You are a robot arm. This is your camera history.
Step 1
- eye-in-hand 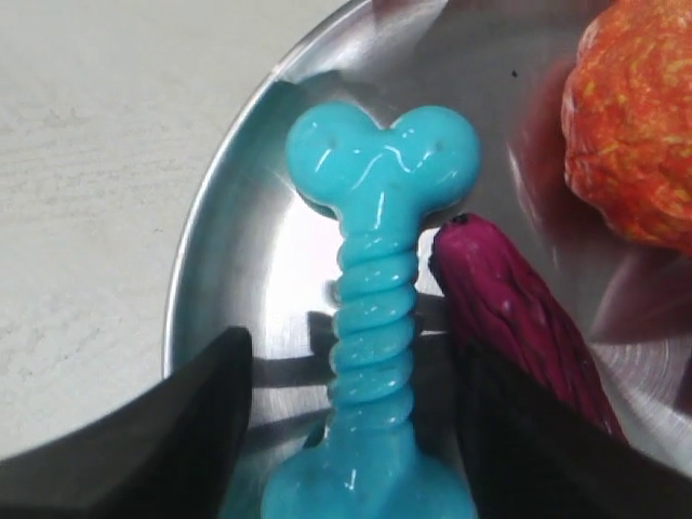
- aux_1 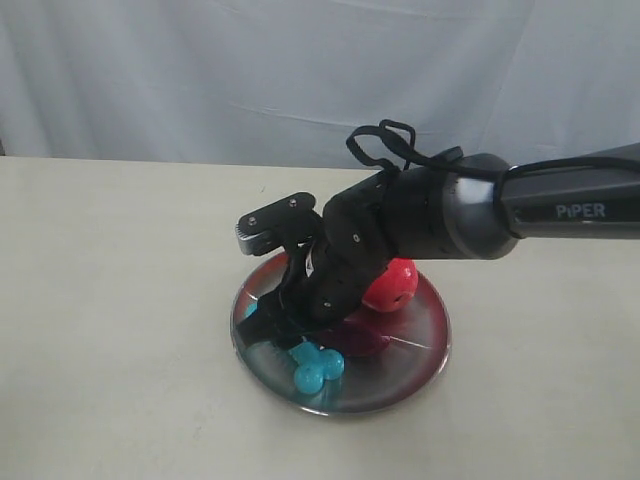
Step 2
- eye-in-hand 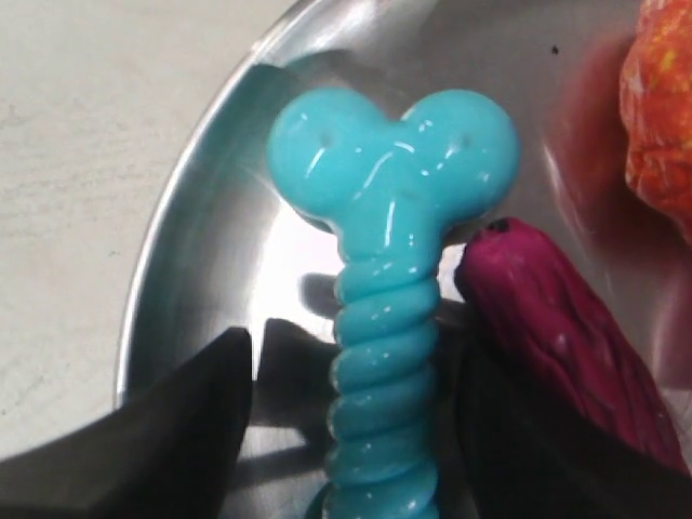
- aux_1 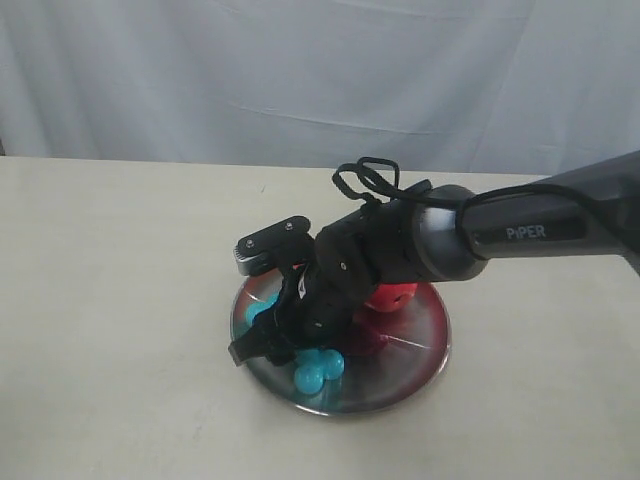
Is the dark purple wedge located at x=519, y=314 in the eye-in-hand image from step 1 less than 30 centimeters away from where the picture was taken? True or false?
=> true
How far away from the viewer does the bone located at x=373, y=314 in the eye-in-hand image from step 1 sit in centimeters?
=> 15.0 centimeters
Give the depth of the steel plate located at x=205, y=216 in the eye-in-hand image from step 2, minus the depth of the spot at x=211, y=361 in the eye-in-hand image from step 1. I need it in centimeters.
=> 3.7 centimeters
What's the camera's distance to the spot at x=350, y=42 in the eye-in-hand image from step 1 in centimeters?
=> 17.3 centimeters
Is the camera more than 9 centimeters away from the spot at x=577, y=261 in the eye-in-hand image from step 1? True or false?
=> true
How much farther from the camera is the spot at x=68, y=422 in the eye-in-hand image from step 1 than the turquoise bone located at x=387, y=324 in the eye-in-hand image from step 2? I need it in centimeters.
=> 5.7 centimeters
